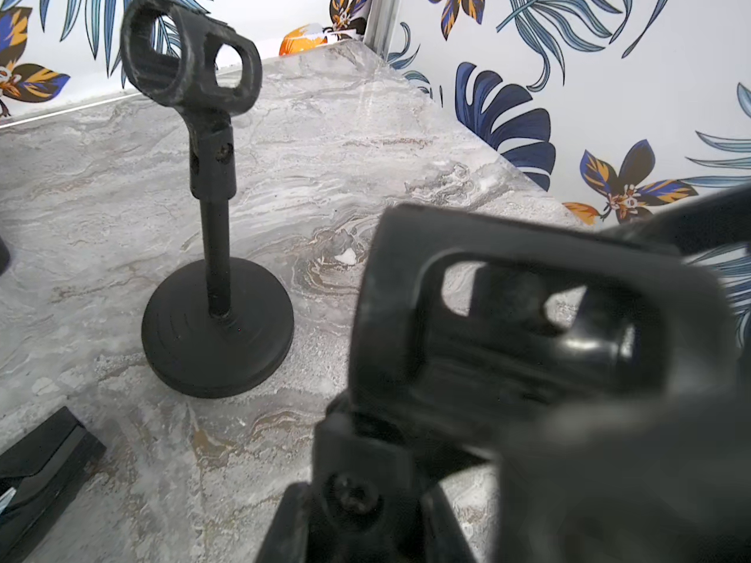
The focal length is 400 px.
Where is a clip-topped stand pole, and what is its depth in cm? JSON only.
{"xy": [219, 320], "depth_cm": 30.9}
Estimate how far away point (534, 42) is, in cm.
50.5
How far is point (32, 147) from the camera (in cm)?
38.0
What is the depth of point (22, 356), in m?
0.28
